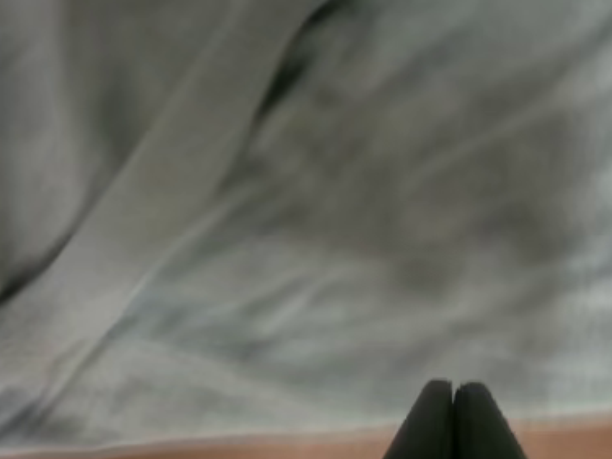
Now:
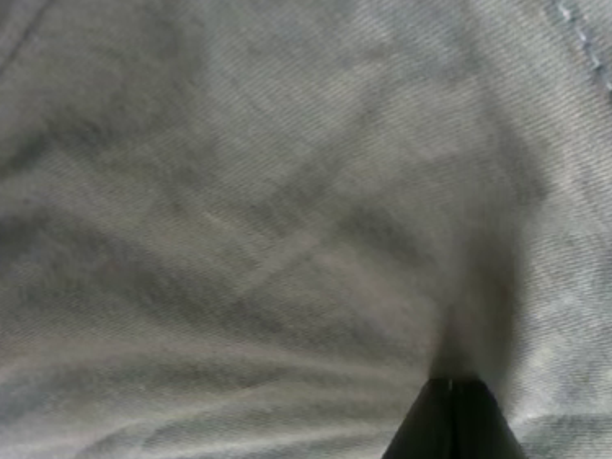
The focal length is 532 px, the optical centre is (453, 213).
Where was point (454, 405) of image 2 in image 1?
on the gripper
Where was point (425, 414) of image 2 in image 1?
on the gripper
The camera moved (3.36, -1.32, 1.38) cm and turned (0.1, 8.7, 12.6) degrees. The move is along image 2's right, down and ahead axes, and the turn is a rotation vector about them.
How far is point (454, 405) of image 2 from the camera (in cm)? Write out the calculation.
Match in image 1: it moves with the camera, so can't triangulate
Depth ≈ 8.4 cm
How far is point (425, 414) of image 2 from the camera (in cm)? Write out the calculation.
Match in image 1: it moves with the camera, so can't triangulate
Depth ≈ 7.7 cm
